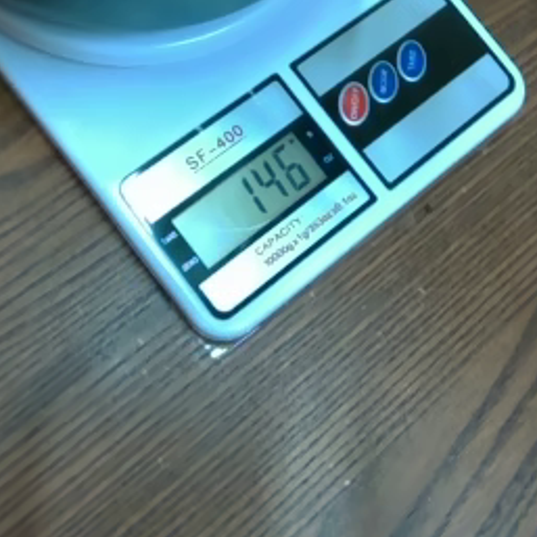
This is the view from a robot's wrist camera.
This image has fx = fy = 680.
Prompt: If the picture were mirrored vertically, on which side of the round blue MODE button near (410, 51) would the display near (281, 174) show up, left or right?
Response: Left.

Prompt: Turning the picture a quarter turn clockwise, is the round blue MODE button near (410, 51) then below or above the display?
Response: Below.

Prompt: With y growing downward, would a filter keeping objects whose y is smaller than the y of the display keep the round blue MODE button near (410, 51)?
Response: Yes.

